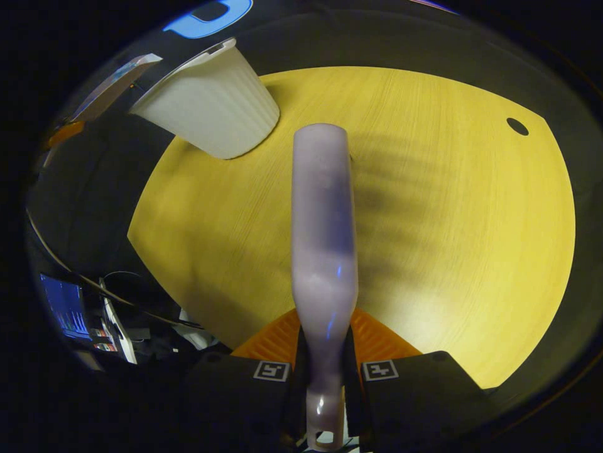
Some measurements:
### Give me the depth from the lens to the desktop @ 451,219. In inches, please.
approx. 6.6 in

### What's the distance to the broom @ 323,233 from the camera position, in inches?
approx. 3.9 in

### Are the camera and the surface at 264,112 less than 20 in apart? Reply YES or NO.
YES

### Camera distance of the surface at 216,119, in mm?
approx. 203 mm

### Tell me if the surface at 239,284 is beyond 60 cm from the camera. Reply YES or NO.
NO

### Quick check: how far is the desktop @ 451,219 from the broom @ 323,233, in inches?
approx. 6.3 in

